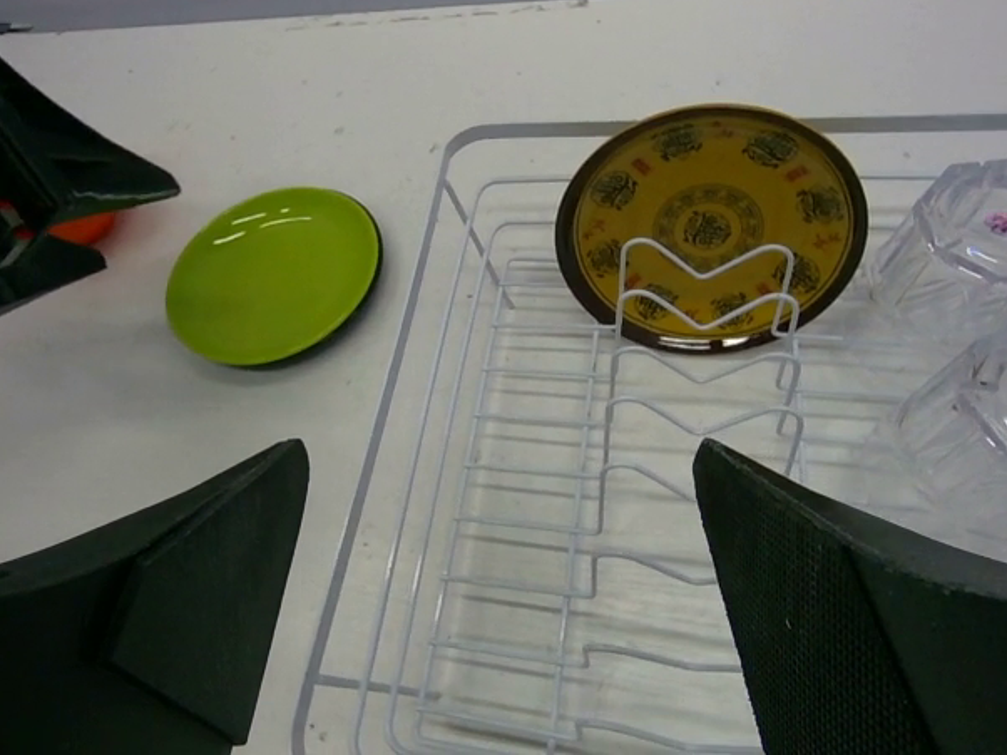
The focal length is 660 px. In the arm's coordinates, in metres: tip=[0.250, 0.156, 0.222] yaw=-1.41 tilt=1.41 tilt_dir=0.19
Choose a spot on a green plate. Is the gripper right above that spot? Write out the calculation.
Green plate: at (285, 265)
Going straight down, the gripper lands at: (580, 599)
Error right in the picture ≈ -0.195 m
Error up in the picture ≈ 0.233 m
Picture right, in the arm's axes = (cos(yaw), sin(yaw)) = (cos(-1.41), sin(-1.41)) = (0.160, -0.987)
Picture up, in the arm's axes = (-sin(yaw), cos(yaw)) = (0.987, 0.160)
Move = error right × picture right + error up × picture up = -0.195 × (0.160, -0.987) + 0.233 × (0.987, 0.160) = (0.199, 0.230) m
Goal = tip + move = (0.250, 0.156) + (0.199, 0.230) = (0.449, 0.386) m
Distance to move = √(0.199² + 0.230²) = 0.304 m
Lined up (within 0.02 m)? 0.304 ≥ 0.02, so no
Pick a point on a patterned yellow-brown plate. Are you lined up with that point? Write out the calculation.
Patterned yellow-brown plate: at (716, 181)
Going straight down, the gripper lands at: (580, 599)
Error right in the picture ≈ 0.084 m
Error up in the picture ≈ 0.177 m
Picture right, in the arm's axes = (cos(yaw), sin(yaw)) = (cos(-1.41), sin(-1.41)) = (0.160, -0.987)
Picture up, in the arm's axes = (-sin(yaw), cos(yaw)) = (0.987, 0.160)
Move = error right × picture right + error up × picture up = 0.084 × (0.160, -0.987) + 0.177 × (0.987, 0.160) = (0.188, -0.055) m
Goal = tip + move = (0.250, 0.156) + (0.188, -0.055) = (0.438, 0.101) m
Distance to move = √(0.188² + (-0.055)²) = 0.196 m
Lined up (within 0.02 m)? 0.196 ≥ 0.02, so no
